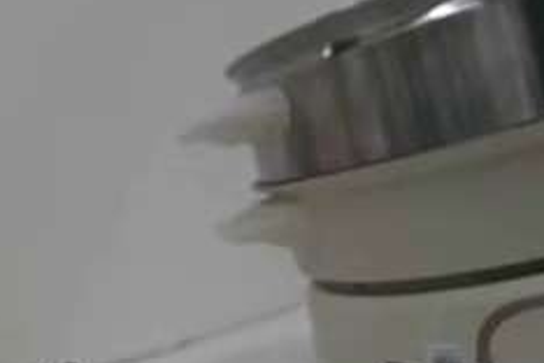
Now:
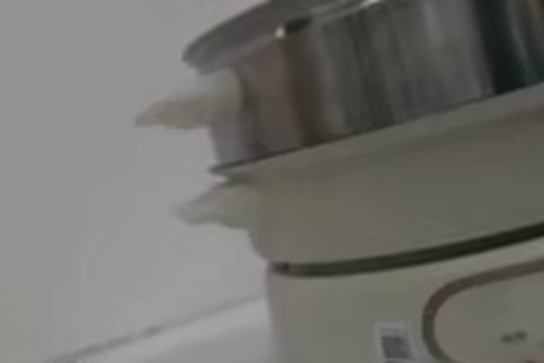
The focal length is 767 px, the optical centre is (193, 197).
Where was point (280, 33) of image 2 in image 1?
[327, 53]
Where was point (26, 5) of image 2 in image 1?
[60, 19]
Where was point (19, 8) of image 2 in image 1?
[53, 22]
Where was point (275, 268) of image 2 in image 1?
[318, 286]
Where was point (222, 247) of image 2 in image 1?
[256, 260]
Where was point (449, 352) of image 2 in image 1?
out of view
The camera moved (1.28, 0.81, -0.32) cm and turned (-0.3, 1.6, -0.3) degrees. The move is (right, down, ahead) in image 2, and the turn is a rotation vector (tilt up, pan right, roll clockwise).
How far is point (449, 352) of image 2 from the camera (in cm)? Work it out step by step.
In image 1: out of view, so can't triangulate
Depth ~ 35.1 cm
